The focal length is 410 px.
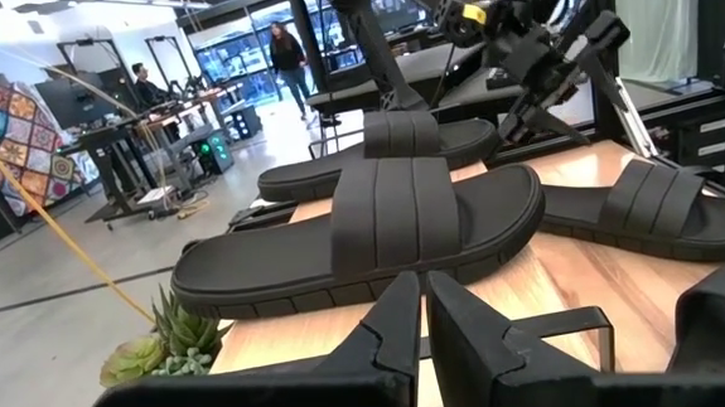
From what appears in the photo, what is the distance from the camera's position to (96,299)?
2866mm

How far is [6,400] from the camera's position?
211.5 cm

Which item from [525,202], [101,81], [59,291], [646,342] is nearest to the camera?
[525,202]

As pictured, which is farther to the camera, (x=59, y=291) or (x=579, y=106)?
(x=59, y=291)

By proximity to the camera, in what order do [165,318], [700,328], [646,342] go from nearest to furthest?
[700,328]
[646,342]
[165,318]

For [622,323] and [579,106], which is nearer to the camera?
[622,323]

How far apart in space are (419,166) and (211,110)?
524.3 centimetres

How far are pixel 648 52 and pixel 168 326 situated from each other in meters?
4.186

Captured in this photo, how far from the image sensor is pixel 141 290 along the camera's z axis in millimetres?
2727

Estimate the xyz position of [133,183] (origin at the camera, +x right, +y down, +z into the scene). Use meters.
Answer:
(-2.265, -0.197, 4.129)

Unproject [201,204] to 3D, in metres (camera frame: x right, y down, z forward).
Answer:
(-1.556, 0.014, 4.017)

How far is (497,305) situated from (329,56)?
1.162 m

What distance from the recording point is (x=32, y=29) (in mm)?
4348

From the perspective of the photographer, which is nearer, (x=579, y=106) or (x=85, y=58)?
(x=579, y=106)

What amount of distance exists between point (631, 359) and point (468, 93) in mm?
842

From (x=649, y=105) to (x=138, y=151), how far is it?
14.171ft

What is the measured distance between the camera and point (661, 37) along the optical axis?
323.1cm

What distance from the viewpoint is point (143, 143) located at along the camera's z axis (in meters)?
4.152

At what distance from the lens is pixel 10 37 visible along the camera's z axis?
4285mm

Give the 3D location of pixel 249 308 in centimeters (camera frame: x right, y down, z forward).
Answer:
(-6.6, 6.1, 23.9)

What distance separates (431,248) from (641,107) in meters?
0.723

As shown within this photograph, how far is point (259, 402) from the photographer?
36 millimetres

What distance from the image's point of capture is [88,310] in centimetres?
274.2
